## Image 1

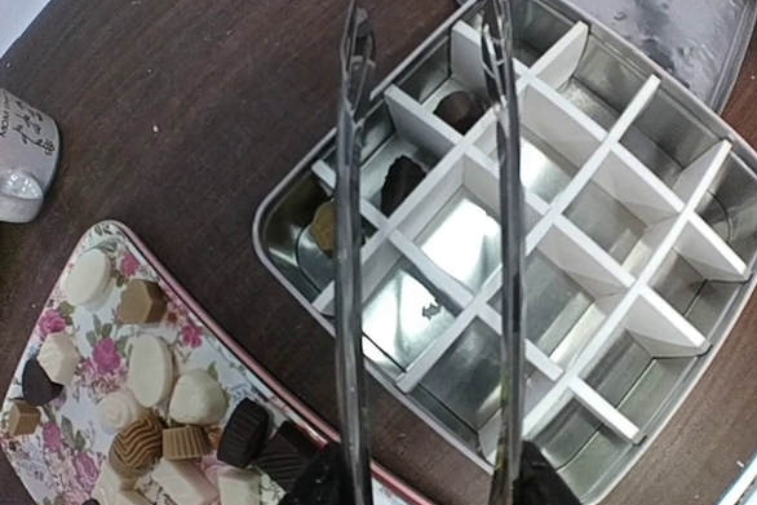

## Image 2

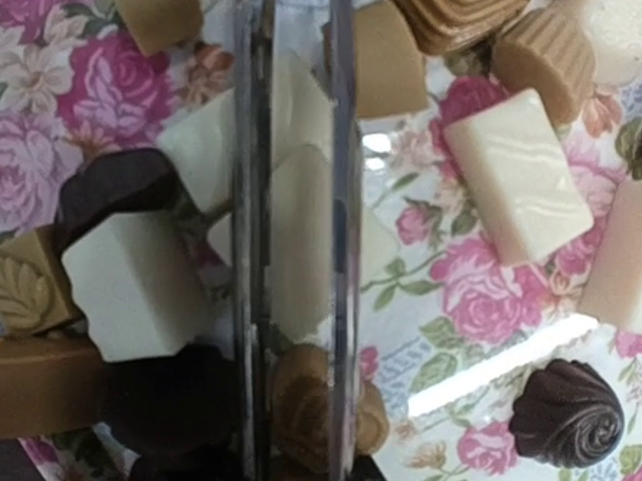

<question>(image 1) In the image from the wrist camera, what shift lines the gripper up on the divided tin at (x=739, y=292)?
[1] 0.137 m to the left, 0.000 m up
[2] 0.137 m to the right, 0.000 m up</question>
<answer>2</answer>
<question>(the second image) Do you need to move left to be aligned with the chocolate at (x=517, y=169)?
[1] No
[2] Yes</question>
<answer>1</answer>
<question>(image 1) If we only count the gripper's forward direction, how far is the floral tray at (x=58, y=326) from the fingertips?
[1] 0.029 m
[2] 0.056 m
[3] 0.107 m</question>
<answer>3</answer>
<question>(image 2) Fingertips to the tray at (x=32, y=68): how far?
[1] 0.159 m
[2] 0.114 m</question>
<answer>2</answer>
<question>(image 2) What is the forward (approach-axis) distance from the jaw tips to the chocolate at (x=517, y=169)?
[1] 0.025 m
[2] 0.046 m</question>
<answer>1</answer>
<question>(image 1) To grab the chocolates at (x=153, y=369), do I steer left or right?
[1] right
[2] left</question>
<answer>2</answer>
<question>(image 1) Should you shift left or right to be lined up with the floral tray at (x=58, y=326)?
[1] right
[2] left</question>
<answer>2</answer>
